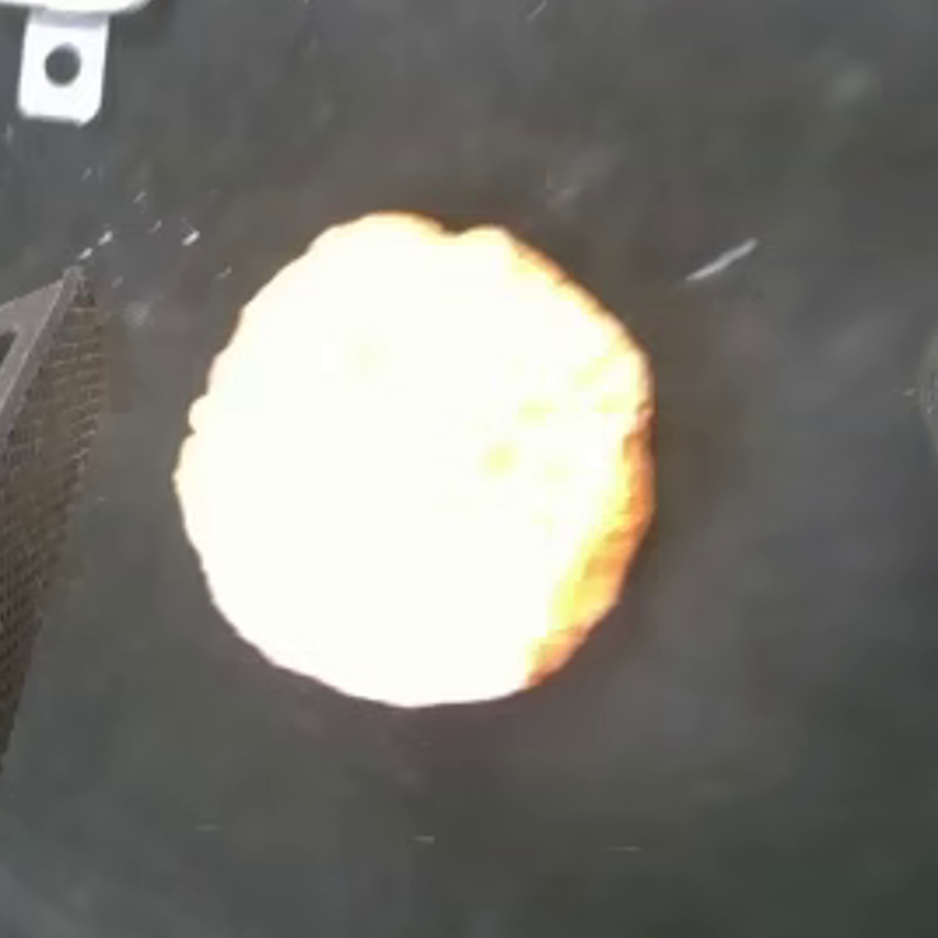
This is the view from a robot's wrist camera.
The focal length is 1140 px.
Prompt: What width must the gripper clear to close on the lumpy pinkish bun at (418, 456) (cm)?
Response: 7.6 cm

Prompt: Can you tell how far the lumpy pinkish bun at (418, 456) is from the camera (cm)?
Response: 17.0 cm

